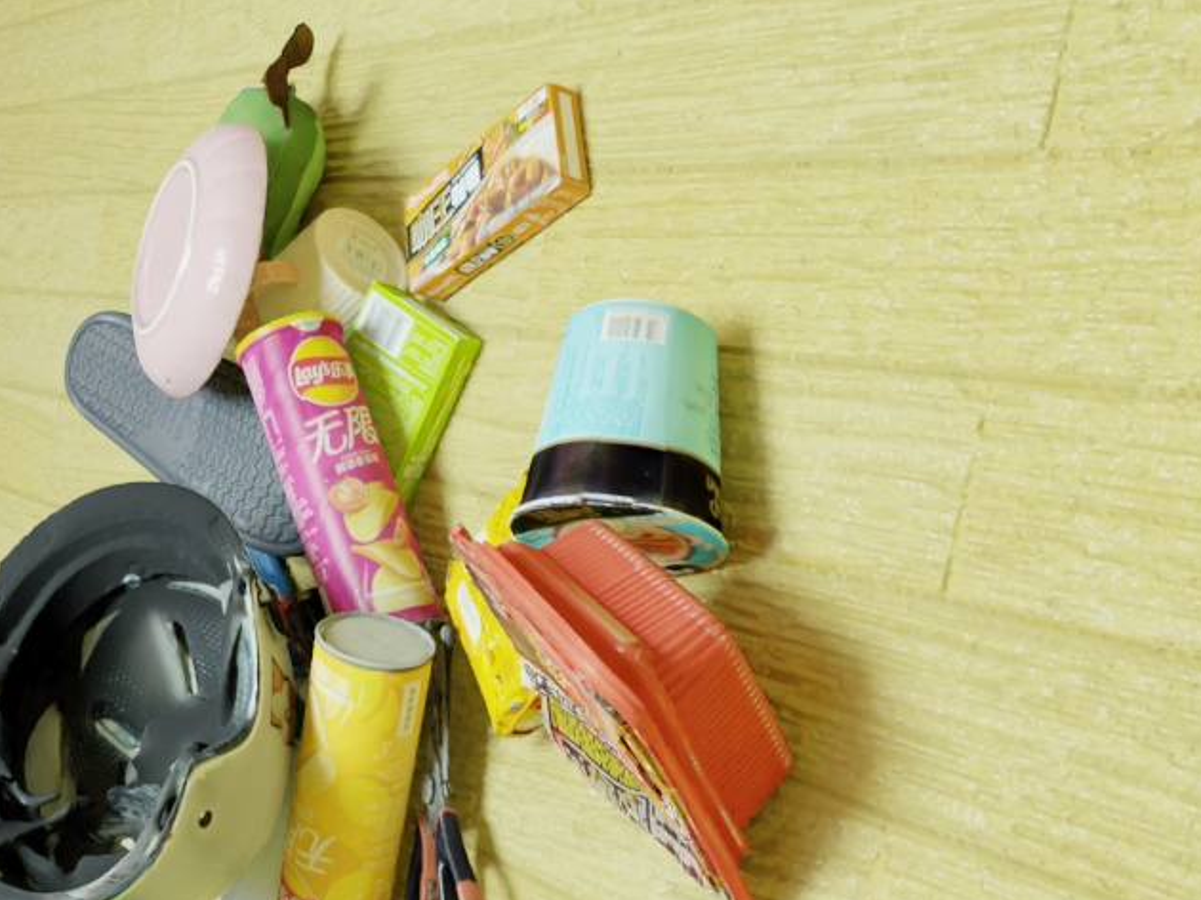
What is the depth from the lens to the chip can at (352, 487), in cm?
108.9
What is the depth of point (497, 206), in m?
1.086
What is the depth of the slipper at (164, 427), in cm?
127.2
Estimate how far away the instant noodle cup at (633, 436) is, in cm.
89.5
